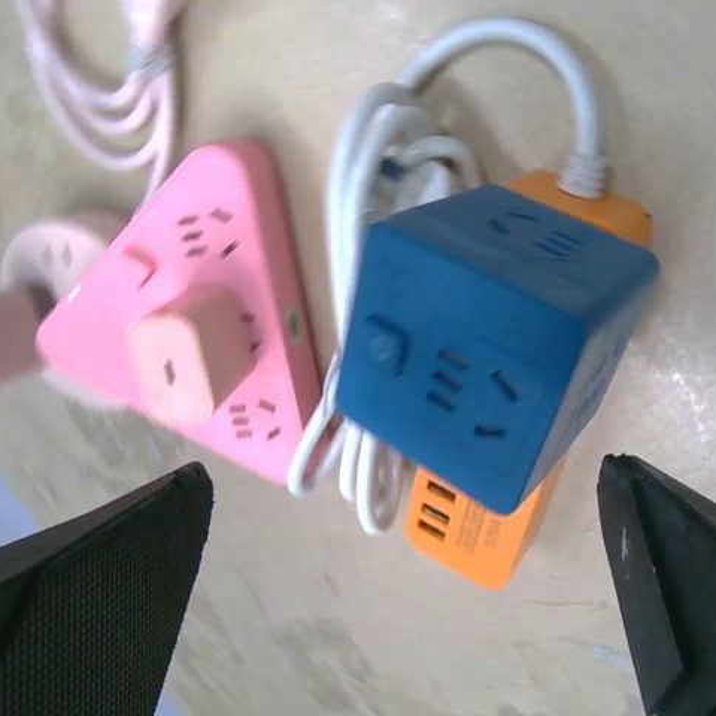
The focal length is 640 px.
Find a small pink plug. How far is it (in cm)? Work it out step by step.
Location: (190, 339)
Opposite edges: (179, 297), (209, 417)
Size in the image = sqrt((209 - 179)**2 + (417 - 297)**2) = 124 px
Actual size ~ 4.5 cm
Distance from the camera = focal length * actual size / size in the image = 640 * 4.5 / 124 = 23.2 cm
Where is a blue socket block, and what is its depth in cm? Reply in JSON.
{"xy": [501, 291], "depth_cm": 13.7}
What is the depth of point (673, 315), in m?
0.211
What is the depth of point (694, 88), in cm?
18.2
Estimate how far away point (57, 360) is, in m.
0.283
